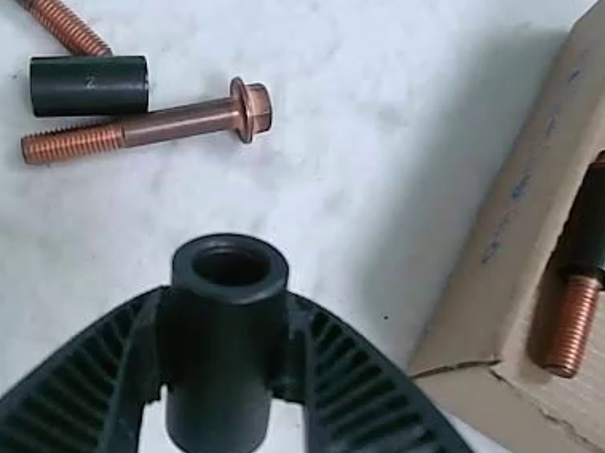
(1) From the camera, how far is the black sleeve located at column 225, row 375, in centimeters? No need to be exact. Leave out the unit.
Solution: 12
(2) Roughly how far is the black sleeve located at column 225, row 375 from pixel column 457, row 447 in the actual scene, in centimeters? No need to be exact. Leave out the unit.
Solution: 4
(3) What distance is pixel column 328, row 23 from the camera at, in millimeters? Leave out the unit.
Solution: 239
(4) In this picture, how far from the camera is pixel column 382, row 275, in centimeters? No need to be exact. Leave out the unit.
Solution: 22
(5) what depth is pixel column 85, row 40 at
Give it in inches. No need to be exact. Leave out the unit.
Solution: 8
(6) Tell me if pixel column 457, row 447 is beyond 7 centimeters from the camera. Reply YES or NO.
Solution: YES.
